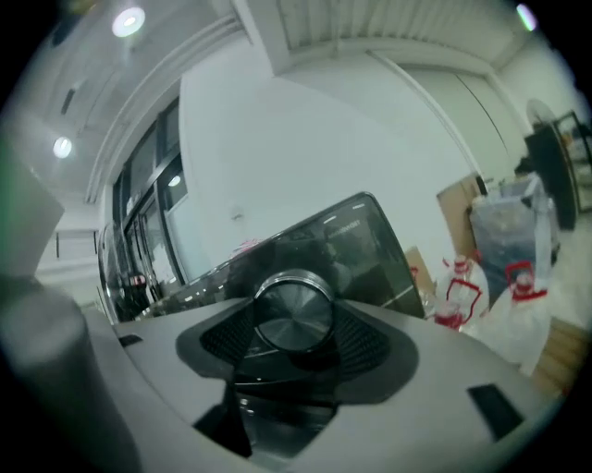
**For this image, determine the depth of the point at column 409, row 200. Roughly is fine.**
738 mm

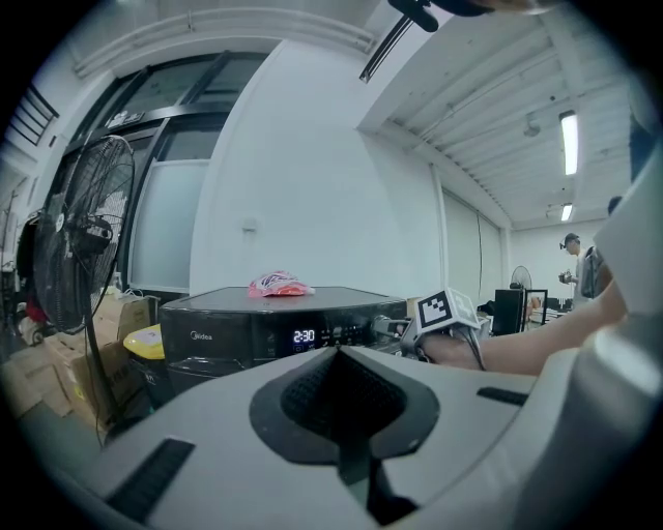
**For this image, determine the depth of the machine at column 238, row 321. Roughly is fine.**
244 mm

